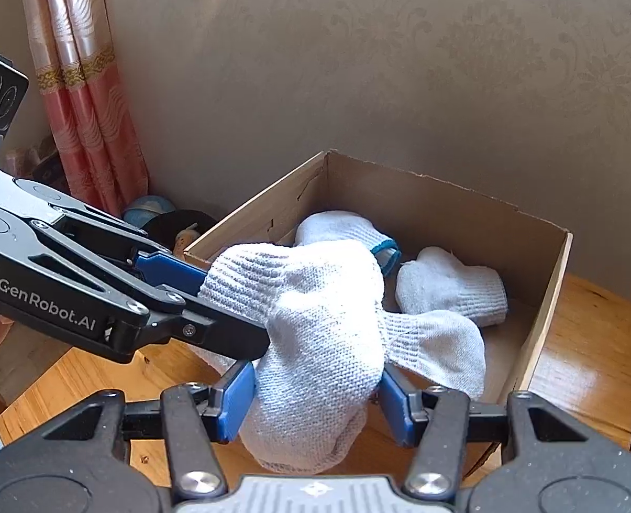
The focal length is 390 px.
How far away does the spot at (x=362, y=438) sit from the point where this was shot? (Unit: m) 0.294 metres
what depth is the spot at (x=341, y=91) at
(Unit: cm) 64.9 centimetres
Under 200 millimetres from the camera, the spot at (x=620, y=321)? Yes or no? no
